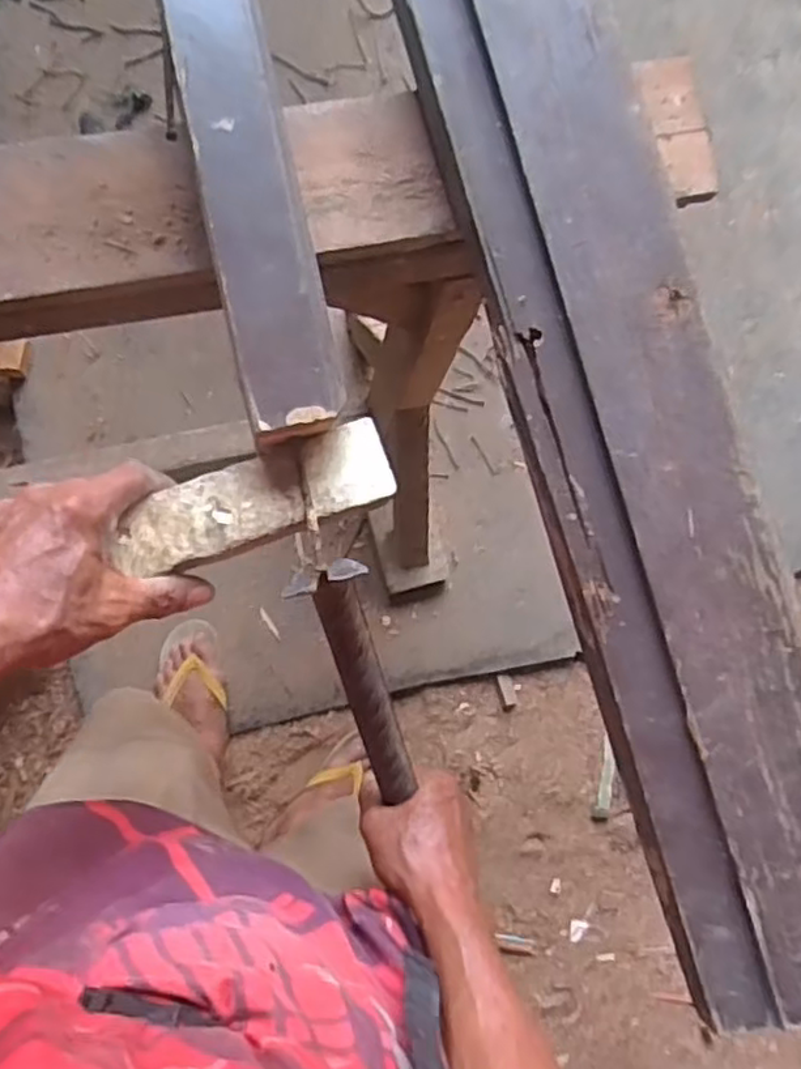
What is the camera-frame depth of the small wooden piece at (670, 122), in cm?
58.8
